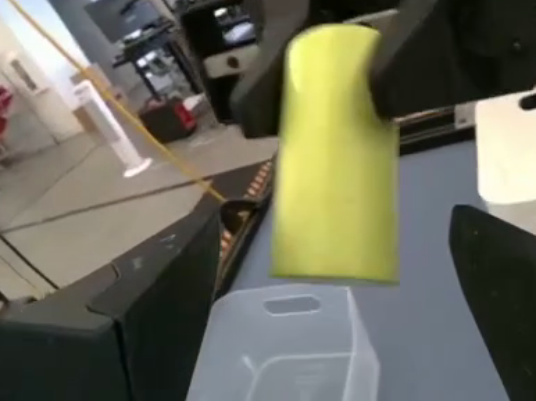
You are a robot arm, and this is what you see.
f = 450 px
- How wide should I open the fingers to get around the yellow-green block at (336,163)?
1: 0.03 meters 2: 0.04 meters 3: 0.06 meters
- 1: 0.03 meters
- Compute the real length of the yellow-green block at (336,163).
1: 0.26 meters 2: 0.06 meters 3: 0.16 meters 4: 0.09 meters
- 2: 0.06 meters
